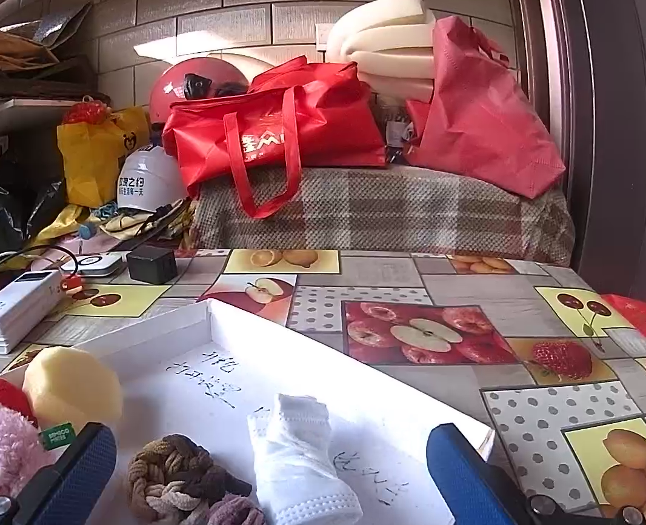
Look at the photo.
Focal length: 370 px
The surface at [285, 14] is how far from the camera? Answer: Roughly 0.865 m.
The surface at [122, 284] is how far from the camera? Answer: Roughly 0.458 m.
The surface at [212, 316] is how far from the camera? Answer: Roughly 0.306 m.
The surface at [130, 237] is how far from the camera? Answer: Roughly 0.736 m.
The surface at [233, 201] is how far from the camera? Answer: Roughly 0.684 m.
